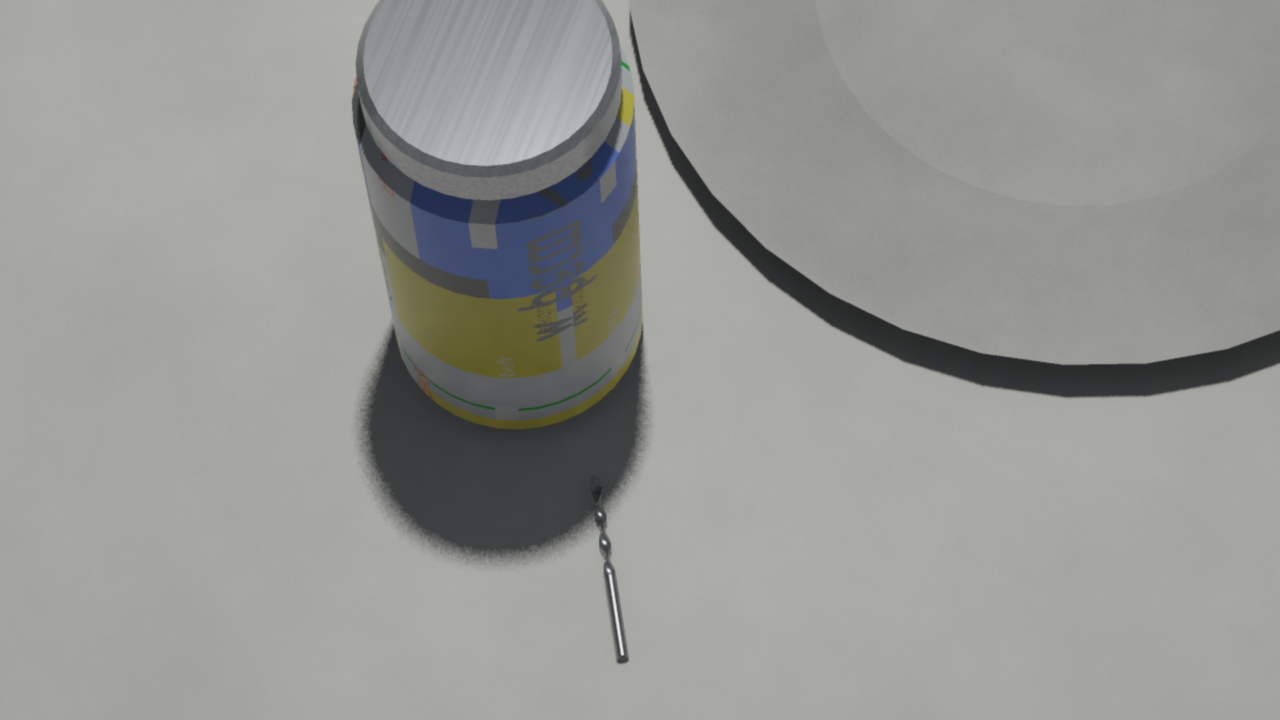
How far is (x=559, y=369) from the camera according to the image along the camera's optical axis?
0.818 meters

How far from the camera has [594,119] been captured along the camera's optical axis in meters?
0.730

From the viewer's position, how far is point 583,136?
72.9 centimetres

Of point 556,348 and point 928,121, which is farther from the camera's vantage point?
point 928,121

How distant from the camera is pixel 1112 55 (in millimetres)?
896

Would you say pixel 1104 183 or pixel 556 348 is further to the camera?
pixel 1104 183

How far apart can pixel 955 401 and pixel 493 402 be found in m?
0.126

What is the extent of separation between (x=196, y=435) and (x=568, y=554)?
0.107 m

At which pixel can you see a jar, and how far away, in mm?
(503, 200), 738 mm

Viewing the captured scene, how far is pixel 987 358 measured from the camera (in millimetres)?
860

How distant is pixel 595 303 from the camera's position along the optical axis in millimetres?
798

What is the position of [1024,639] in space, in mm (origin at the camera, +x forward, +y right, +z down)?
(825, 101, 73)

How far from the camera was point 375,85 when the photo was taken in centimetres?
73.4

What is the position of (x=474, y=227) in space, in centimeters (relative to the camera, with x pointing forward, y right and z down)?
(74.2, -3.9, -3.1)

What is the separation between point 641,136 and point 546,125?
165mm

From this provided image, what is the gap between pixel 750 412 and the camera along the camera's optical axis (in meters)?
0.854

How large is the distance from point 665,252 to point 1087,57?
0.440ft
